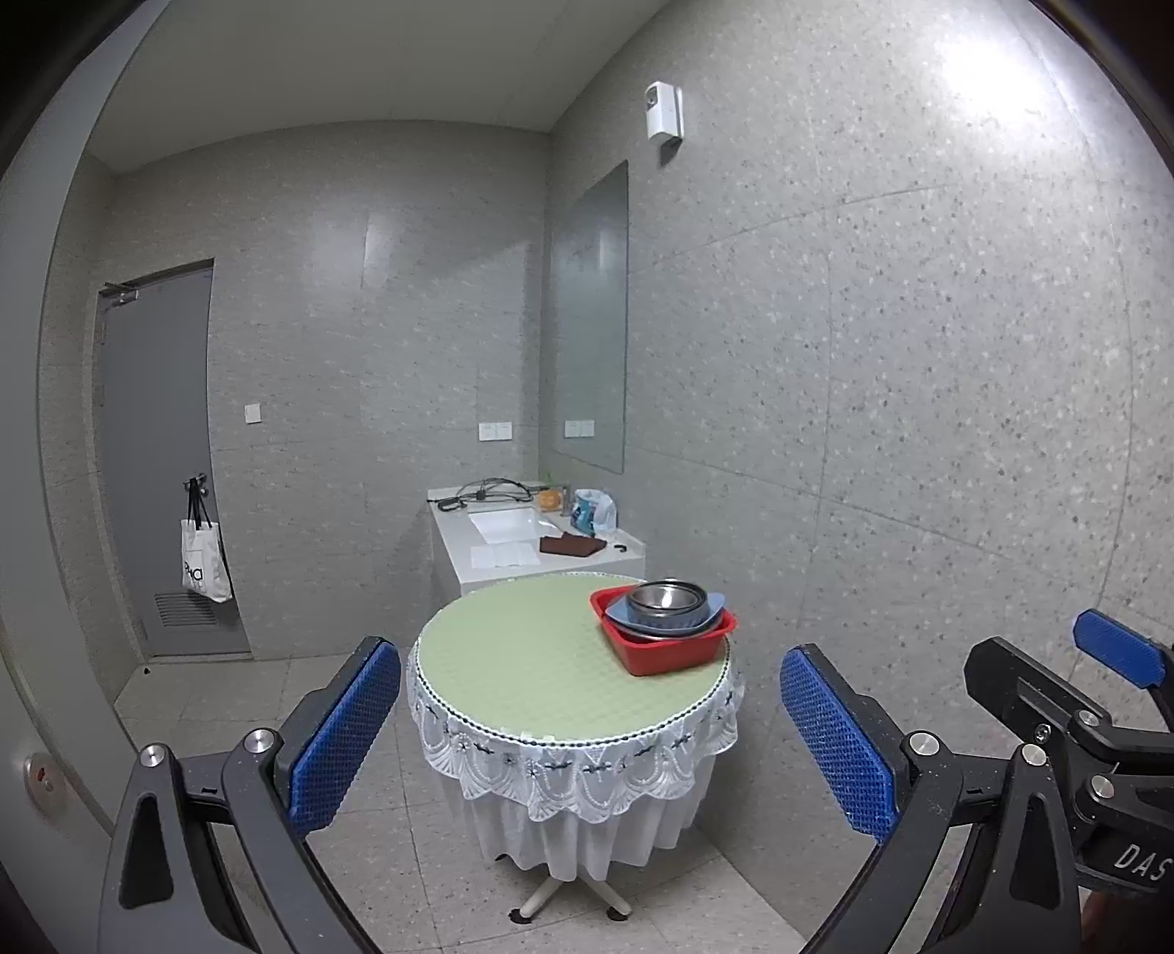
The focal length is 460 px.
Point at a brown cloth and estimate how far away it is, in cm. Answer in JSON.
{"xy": [571, 546], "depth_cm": 154.7}
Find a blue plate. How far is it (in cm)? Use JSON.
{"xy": [713, 608], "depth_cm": 77.6}
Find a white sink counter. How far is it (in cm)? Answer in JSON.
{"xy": [462, 539], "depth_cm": 165.2}
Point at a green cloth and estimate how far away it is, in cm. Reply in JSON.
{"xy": [529, 661], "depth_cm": 77.1}
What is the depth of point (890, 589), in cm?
69.8
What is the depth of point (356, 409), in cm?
195.6
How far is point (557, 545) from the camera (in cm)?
156.4
